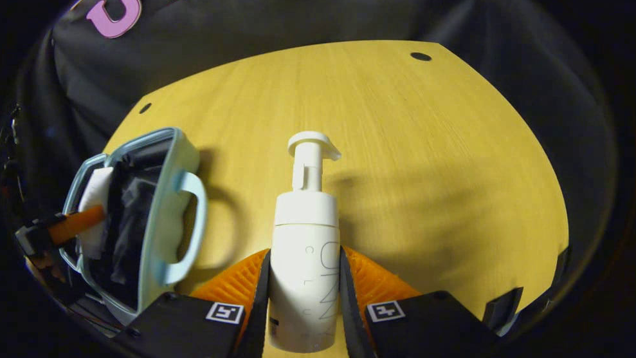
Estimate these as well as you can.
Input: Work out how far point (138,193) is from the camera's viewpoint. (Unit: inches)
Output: ~10.5 inches
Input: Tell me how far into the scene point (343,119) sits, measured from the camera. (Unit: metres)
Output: ~0.321 metres
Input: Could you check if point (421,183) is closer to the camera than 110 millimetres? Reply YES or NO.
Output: NO
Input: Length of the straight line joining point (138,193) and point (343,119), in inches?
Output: ~15.5 inches
